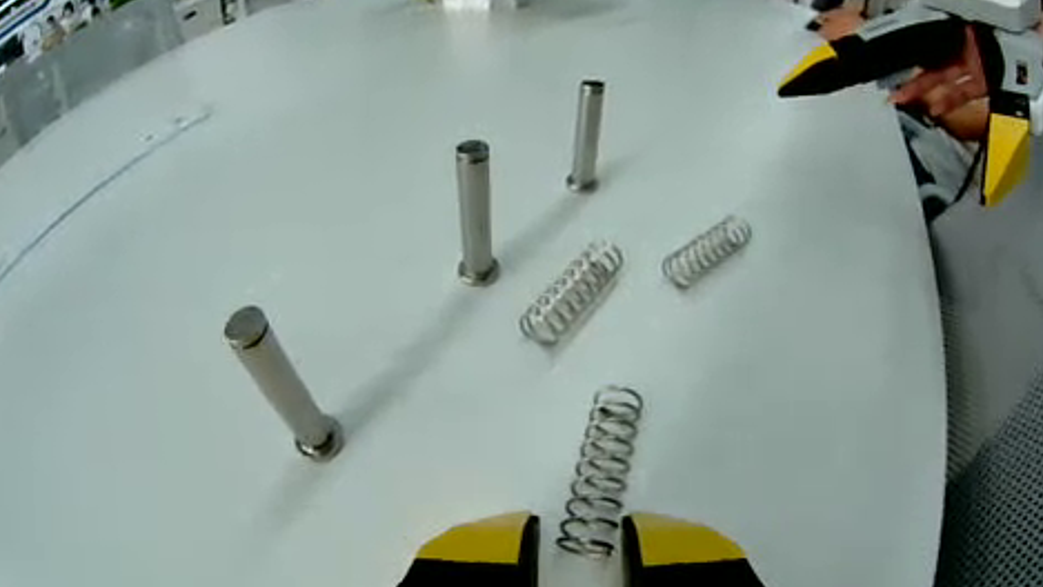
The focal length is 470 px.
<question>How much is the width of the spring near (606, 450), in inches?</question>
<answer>0.7 in.</answer>
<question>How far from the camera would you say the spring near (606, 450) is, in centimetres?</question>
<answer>14.5 cm.</answer>
